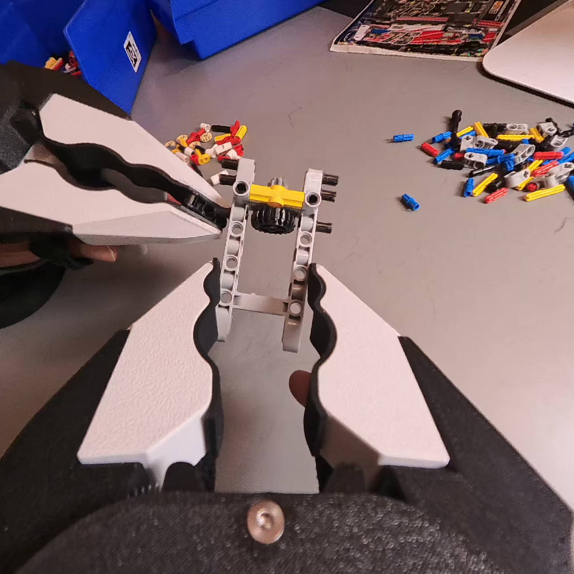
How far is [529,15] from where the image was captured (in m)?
0.347

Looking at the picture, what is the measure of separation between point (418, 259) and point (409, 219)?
0.114 feet

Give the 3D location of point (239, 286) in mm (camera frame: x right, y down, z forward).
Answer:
(-35, 1, 232)

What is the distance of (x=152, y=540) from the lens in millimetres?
45

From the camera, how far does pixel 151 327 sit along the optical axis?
0.091 m

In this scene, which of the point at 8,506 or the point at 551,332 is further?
the point at 551,332

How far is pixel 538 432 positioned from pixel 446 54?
0.348m

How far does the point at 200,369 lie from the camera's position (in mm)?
79

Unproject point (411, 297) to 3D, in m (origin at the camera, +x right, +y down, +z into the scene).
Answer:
(0.077, 0.007, 0.208)

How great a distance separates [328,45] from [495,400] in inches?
16.01

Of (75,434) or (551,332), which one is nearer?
(75,434)

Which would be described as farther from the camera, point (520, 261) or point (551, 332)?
point (520, 261)

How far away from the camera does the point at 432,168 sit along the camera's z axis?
261 millimetres

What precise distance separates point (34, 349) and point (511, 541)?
29.0 centimetres

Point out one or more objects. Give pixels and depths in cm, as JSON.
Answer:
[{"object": "booklet", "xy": [436, 10], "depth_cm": 38.4}, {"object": "yellow crosspiece", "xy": [276, 195], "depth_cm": 14.6}, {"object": "pin", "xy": [205, 206], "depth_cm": 15.4}, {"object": "black gear", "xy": [272, 220], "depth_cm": 14.8}]

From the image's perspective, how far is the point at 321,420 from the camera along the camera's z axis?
0.071 metres

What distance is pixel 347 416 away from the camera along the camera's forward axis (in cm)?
7.0

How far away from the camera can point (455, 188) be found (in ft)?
0.811
